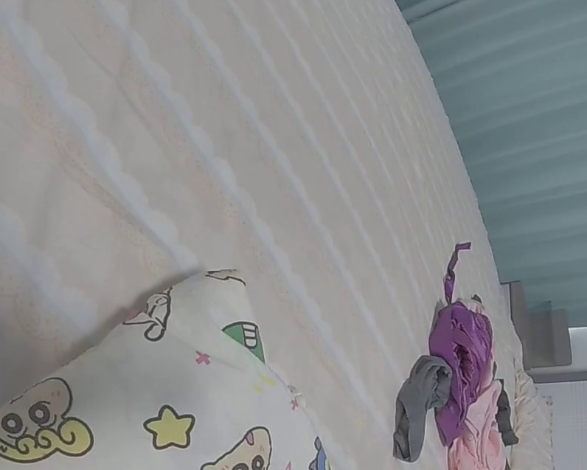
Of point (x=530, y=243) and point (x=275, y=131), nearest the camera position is point (x=275, y=131).
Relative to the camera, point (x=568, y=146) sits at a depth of 1.325 m.
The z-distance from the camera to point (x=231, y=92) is 0.322 m.
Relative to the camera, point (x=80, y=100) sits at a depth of 0.206 m.
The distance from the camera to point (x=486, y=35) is 1.207 m.
